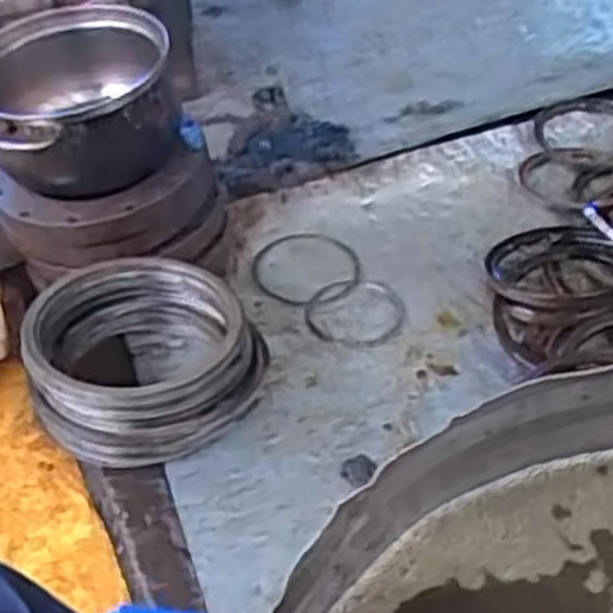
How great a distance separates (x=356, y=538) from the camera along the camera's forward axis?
517 mm

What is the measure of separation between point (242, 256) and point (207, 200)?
4.45 inches

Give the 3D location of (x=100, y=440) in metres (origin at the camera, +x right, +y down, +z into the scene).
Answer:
(-0.194, 0.126, 0.906)

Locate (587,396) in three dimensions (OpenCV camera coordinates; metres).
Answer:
(0.165, 0.053, 0.550)

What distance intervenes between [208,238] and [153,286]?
111mm

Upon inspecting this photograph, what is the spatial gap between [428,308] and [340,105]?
51.0 cm

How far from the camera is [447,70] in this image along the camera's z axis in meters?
1.608

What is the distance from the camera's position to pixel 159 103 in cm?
101.3

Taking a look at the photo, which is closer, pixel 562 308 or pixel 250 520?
pixel 250 520

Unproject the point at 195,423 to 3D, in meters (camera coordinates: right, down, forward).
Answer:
(-0.105, 0.111, 0.907)

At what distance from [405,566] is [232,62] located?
123.6 centimetres

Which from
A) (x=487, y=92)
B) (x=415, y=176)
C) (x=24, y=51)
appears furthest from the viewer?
(x=487, y=92)

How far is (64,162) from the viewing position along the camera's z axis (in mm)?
992

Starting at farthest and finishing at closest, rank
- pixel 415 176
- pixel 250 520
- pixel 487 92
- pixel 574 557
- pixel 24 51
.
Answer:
pixel 487 92 > pixel 415 176 > pixel 24 51 > pixel 250 520 > pixel 574 557

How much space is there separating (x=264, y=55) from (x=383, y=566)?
1.253 metres

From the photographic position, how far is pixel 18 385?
3.468ft

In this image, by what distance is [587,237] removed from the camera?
3.720 feet

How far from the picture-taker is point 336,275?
1159mm

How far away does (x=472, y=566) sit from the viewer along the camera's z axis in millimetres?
537

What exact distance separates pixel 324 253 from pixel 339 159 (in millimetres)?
208

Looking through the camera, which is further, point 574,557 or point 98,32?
point 98,32

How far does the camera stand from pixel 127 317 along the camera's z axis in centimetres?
104.1

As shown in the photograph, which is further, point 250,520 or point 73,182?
point 73,182
